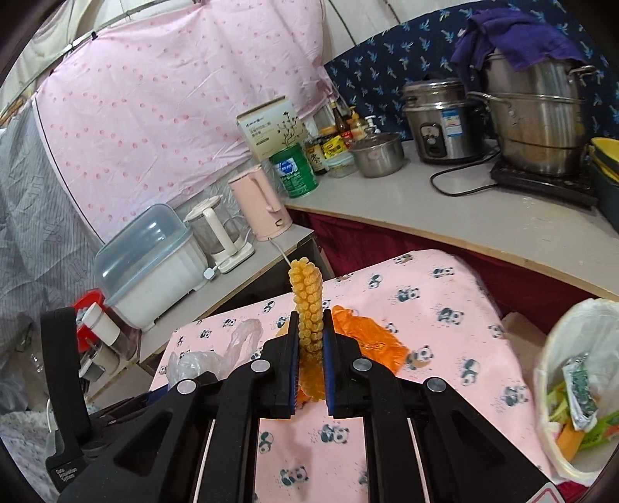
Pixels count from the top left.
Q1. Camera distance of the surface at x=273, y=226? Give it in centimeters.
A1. 80.6

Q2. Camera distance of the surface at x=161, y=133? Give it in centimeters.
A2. 67.3

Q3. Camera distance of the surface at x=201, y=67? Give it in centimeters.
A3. 65.3

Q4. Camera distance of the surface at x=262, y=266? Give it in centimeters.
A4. 69.9

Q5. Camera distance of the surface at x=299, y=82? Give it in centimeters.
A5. 88.4

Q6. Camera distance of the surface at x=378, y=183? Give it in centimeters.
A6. 68.4

